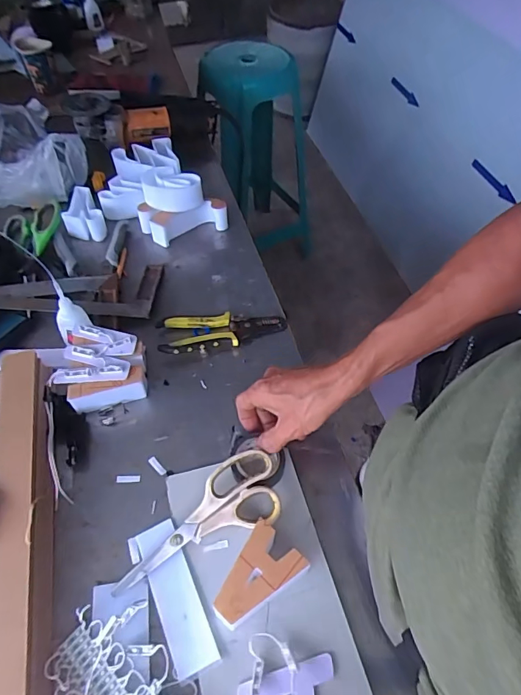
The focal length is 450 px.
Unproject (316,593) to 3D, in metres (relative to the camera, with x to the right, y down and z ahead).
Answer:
(0.053, 0.234, 0.431)

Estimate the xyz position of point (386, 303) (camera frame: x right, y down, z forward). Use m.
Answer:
(0.465, -0.163, 1.672)

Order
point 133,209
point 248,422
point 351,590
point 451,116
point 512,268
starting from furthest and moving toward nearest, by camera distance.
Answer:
point 451,116
point 133,209
point 248,422
point 351,590
point 512,268

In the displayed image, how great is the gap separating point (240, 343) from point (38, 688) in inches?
15.83

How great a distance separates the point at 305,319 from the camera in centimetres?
165.9

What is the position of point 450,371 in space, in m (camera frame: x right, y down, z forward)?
(0.161, 0.020, 0.384)

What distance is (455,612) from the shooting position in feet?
0.851

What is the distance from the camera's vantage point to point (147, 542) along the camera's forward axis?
456mm

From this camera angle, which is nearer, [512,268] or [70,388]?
[512,268]

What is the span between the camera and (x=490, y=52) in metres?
1.372

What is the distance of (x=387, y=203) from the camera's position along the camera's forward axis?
5.718 ft

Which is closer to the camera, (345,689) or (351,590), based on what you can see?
(345,689)

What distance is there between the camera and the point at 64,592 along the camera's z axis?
0.428 m

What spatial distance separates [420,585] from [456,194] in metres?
1.583

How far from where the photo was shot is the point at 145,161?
0.812m

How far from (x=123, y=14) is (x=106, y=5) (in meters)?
0.140

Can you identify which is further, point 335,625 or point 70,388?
point 70,388

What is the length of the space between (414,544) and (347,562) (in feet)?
0.601

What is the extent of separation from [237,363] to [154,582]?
271 millimetres

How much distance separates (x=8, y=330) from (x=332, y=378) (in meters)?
0.435

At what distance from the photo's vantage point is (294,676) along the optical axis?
389 mm

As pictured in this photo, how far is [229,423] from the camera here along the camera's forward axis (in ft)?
1.764

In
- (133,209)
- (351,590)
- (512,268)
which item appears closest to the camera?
(512,268)
